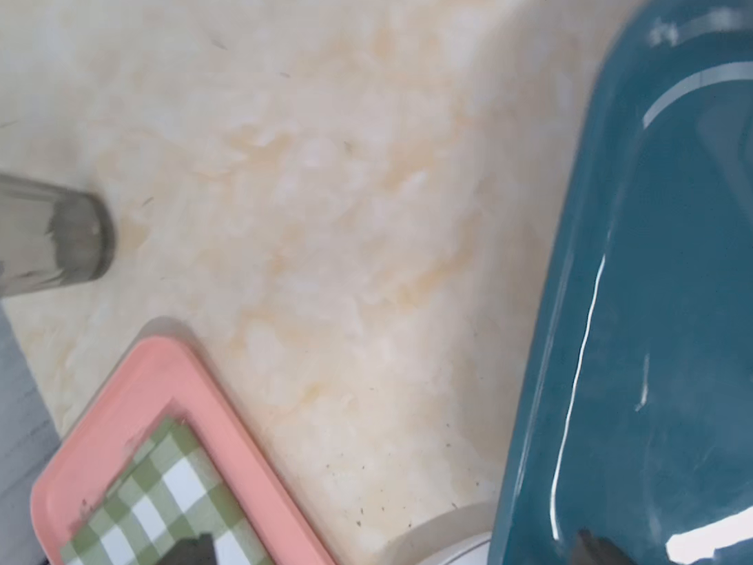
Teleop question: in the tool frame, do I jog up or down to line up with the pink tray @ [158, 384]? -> down
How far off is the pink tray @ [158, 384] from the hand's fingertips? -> 24.8 cm
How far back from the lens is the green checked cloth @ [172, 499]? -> 28.0 cm
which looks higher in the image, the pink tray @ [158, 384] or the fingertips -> the pink tray @ [158, 384]
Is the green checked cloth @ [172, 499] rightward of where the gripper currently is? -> no
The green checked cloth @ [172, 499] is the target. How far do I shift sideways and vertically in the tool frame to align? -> 12.3 cm left, then 14.7 cm down
